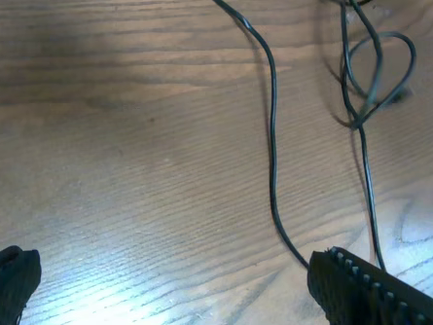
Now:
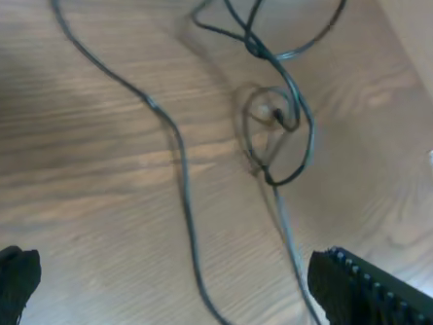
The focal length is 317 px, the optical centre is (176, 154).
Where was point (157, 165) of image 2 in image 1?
[231, 62]
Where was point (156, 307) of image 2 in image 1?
[221, 191]
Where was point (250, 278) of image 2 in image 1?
[314, 182]
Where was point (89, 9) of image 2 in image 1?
out of view
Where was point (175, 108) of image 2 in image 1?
[252, 6]
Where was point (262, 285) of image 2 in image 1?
[325, 191]
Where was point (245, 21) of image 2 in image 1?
out of view
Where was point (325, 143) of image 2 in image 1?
[415, 60]
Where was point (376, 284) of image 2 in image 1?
on the gripper
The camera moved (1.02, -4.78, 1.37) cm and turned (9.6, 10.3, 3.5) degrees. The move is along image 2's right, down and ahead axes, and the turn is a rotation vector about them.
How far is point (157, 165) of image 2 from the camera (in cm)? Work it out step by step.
Match in image 1: (231, 62)
Lens distortion: small
Without the rotation = (231, 62) rotated by (-9.6, -10.3, -3.5) degrees = (169, 117)
Parallax in y = 117 - 165 = -48 px
Pixels from centre = 117 - 154 = -37 px
Depth = (focal length · move down - pixels from centre · move ahead) / parallax = (317 · (-4.78) - (-37) · 1.37) / (-48) = (-1515.26 - (-50.69)) / (-48) = -1464.57 / (-48) = 30.5 cm
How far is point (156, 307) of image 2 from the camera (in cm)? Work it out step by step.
Match in image 1: (221, 191)
Lens distortion: small
Without the rotation = (221, 191) rotated by (-9.6, -10.3, -3.5) degrees = (168, 245)
Parallax in y = 245 - 307 = -62 px
Pixels from centre = 245 - 154 = 91 px
Depth = (focal length · move down - pixels from centre · move ahead) / parallax = (317 · (-4.78) - 91 · 1.37) / (-62) = (-1515.26 - 124.67) / (-62) = -1639.93 / (-62) = 26.5 cm
